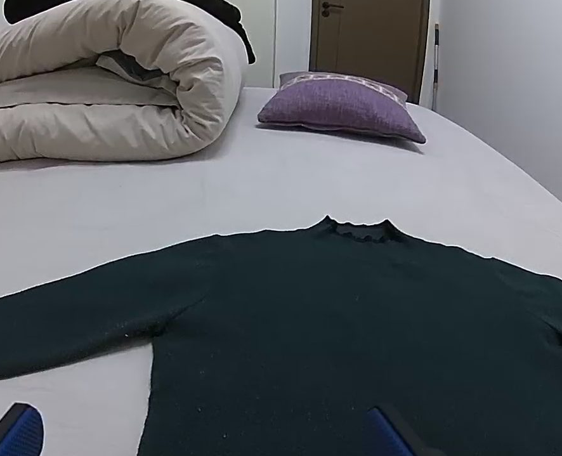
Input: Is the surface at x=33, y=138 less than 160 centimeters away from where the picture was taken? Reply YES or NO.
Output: YES
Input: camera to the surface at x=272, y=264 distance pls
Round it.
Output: 46 centimeters
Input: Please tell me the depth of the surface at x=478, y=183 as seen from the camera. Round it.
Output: 82 centimeters
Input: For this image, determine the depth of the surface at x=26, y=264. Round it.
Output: 44 centimeters
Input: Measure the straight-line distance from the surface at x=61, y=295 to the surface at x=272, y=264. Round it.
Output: 25 centimeters
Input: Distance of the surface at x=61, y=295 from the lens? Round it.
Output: 39 centimeters
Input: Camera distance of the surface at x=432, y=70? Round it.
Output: 281 centimeters
